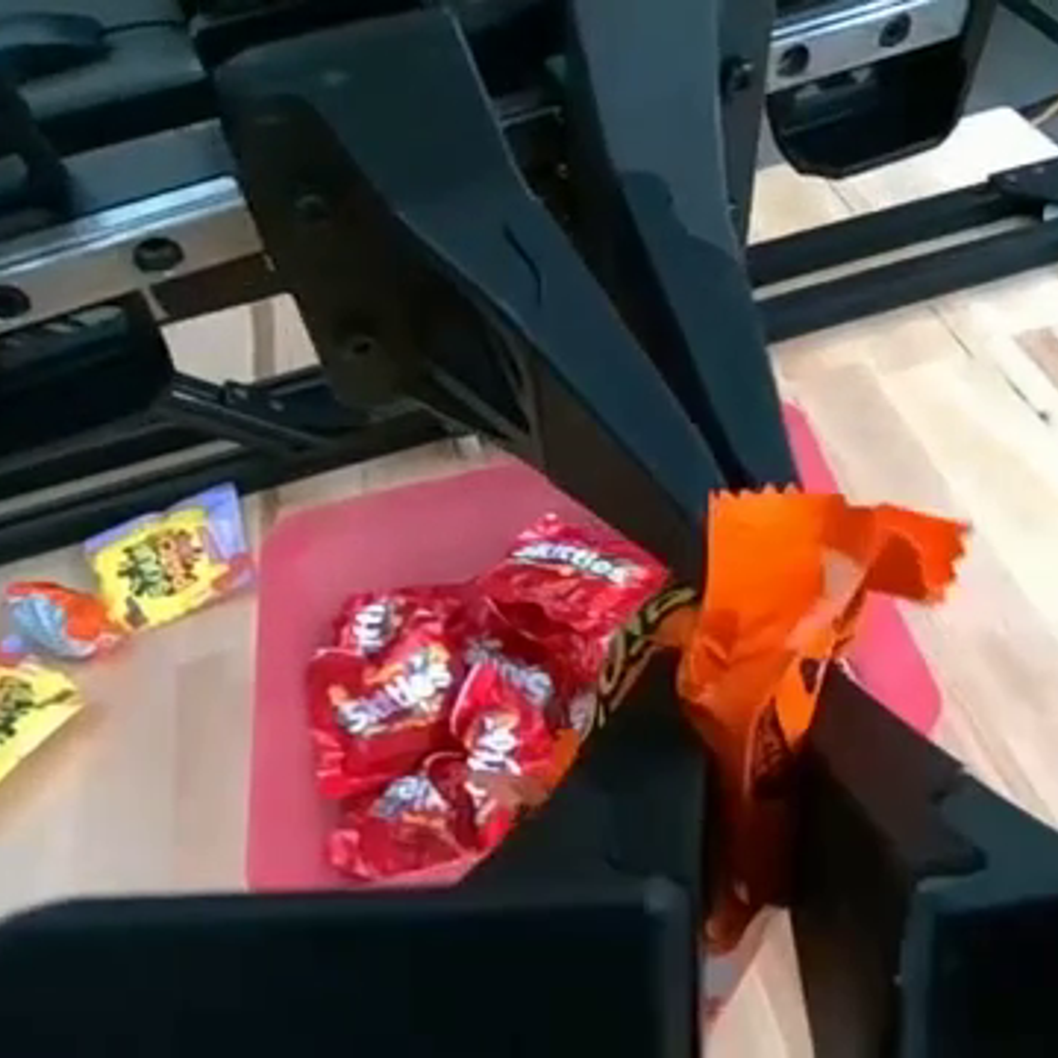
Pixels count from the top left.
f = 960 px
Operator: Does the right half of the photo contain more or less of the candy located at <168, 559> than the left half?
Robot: less
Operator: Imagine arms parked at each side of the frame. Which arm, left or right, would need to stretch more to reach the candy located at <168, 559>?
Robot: right
